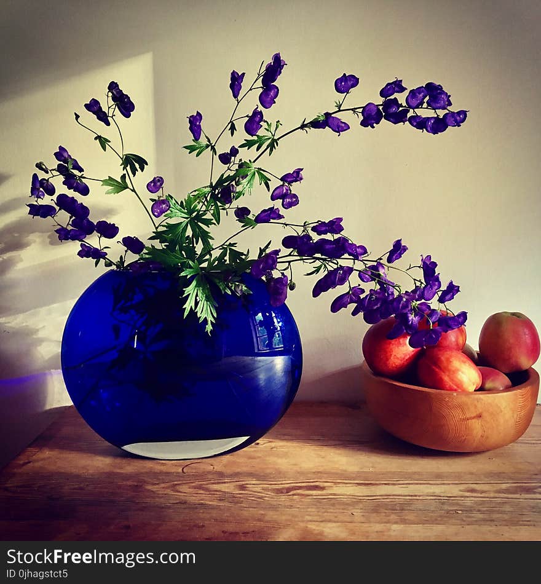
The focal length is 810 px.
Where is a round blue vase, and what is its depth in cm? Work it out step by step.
Location: (177, 366)
Endpoints: (61, 351), (299, 380)
Size in the image = sqrt((299 - 61)**2 + (380 - 351)**2) = 240 px
Real size ~ 23.0 cm
Distance = focal length * real size / size in the image = 810 * 23.0 / 240 = 77.6 cm
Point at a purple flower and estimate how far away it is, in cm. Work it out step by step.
Location: (332, 280)
Endpoints: (311, 293), (351, 267)
Size in the image = sqrt((351 - 311)**2 + (293 - 267)**2) = 48 px
Real size ~ 4.5 cm
Distance = focal length * real size / size in the image = 810 * 4.5 / 48 = 75.9 cm
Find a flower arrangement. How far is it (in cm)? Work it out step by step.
Location: (239, 182)
Endpoints: (33, 176), (457, 286)
Size in the image = sqrt((457 - 33)**2 + (286 - 176)**2) = 438 px
Real size ~ 43.1 cm
Distance = focal length * real size / size in the image = 810 * 43.1 / 438 = 79.7 cm
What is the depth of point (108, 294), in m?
0.783
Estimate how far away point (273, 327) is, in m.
0.794
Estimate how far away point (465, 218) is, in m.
1.039
